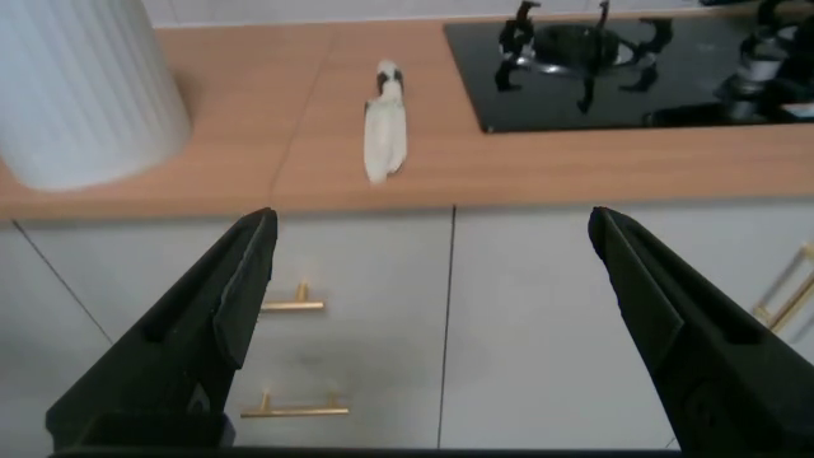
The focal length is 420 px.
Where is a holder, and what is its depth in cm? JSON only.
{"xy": [83, 89], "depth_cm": 31.1}
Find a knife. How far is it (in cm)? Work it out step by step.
Location: (384, 125)
Endpoints: (364, 121), (406, 121)
Size in the image = 406 − 364 = 42 px
Actual size ≈ 4.2 cm
Depth = focal length × actual size / size in the image = 420 × 4.2 / 42 = 42.0 cm
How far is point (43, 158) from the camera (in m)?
0.324
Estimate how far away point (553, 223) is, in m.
0.390
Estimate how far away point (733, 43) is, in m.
0.634
